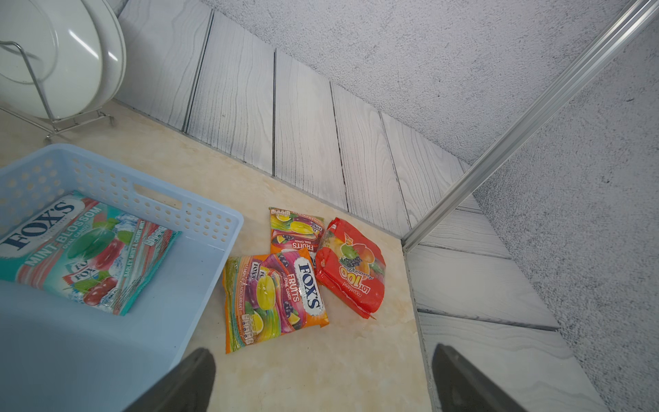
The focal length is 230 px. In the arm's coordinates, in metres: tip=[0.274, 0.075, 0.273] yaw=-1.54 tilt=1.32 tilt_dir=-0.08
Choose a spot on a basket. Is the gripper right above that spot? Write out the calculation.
Basket: at (83, 358)
Going straight down, the gripper lands: below the image
Offset right in the image ≈ -0.168 m
Offset up in the image ≈ 0.049 m
Image right, in the arm's axes = (cos(yaw), sin(yaw)) = (cos(-1.54), sin(-1.54)) = (0.031, -1.000)
Image up, in the arm's axes = (-sin(yaw), cos(yaw)) = (1.000, 0.031)
Move = offset right · image right + offset up · image up = -0.168 · (0.031, -1.000) + 0.049 · (1.000, 0.031) = (0.044, 0.170) m
Goal = tip + move = (0.274, 0.075) + (0.044, 0.170) = (0.318, 0.245) m
Length of the move = √(0.044² + 0.170²) = 0.176 m
Lined up (within 0.02 m)? 0.176 ≥ 0.02, so no
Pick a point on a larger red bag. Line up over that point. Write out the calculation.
Larger red bag: at (351, 266)
Going straight down, the gripper lands: below the image
Offset right in the image ≈ 0.142 m
Offset up in the image ≈ 0.224 m
Image right, in the arm's axes = (cos(yaw), sin(yaw)) = (cos(-1.54), sin(-1.54)) = (0.031, -1.000)
Image up, in the arm's axes = (-sin(yaw), cos(yaw)) = (1.000, 0.031)
Move = offset right · image right + offset up · image up = 0.142 · (0.031, -1.000) + 0.224 · (1.000, 0.031) = (0.228, -0.135) m
Goal = tip + move = (0.274, 0.075) + (0.228, -0.135) = (0.502, -0.060) m
Length of the move = √(0.228² + (-0.135)²) = 0.265 m
Lined up before the move (within 0.02 m)? 0.265 ≥ 0.02, so no
